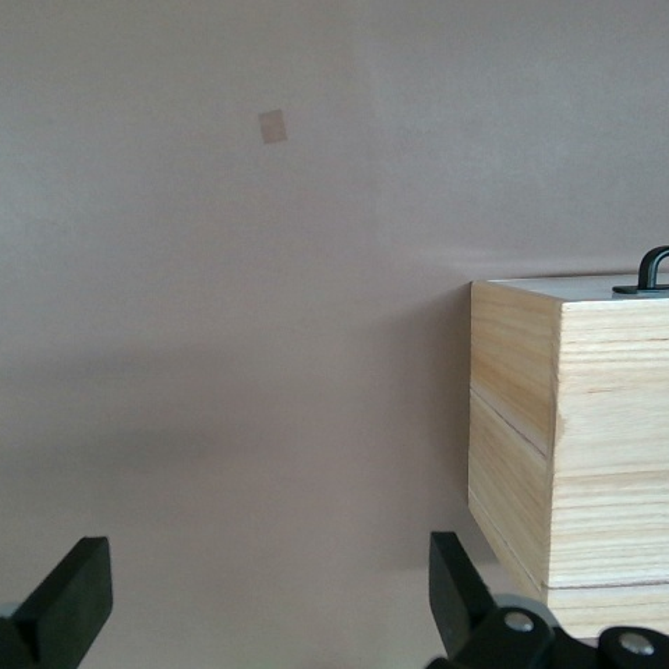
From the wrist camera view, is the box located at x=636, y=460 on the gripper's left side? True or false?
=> false
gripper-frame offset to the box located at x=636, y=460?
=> 9.5 in to the right; 1.6 in down; 8.2 in forward
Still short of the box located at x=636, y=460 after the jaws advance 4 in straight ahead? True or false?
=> true
